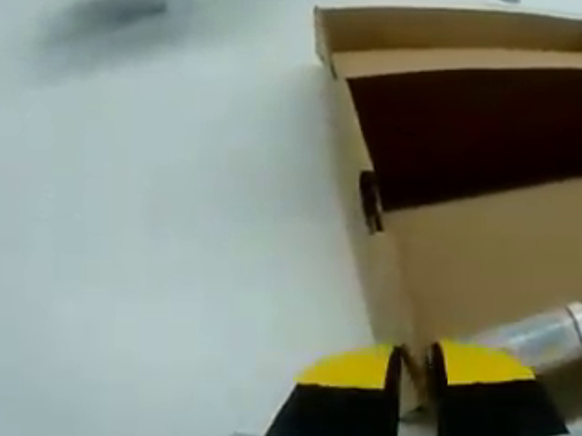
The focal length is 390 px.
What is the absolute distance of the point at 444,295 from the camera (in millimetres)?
202

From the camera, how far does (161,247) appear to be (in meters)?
0.249

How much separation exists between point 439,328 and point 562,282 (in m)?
0.086

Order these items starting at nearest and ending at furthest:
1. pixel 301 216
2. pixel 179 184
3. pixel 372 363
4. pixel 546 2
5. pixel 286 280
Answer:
pixel 372 363 < pixel 286 280 < pixel 301 216 < pixel 179 184 < pixel 546 2

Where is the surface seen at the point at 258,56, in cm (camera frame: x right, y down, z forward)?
(-3.8, -15.4, 35.9)

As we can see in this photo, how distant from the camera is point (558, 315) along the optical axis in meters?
0.158

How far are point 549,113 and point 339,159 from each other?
149 mm

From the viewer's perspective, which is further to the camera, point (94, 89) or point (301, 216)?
point (94, 89)

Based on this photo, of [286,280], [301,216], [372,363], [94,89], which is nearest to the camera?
[372,363]

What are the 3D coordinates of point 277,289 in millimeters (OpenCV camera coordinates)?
(-9, 41, 223)

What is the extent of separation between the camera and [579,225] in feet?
0.691

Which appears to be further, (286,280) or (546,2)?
(546,2)

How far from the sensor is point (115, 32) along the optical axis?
0.439 meters

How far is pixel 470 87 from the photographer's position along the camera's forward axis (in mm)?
190

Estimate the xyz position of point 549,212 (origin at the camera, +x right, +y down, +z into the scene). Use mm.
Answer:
(172, 0, 221)

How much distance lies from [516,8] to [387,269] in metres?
0.473

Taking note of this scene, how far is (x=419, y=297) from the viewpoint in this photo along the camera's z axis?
205 millimetres

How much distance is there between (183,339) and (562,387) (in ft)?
0.696

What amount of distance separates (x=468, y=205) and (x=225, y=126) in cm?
19.5

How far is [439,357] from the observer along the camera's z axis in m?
0.097

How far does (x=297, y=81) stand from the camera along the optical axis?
0.328 meters

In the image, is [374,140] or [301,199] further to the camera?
[301,199]

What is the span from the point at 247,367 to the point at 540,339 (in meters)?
0.150
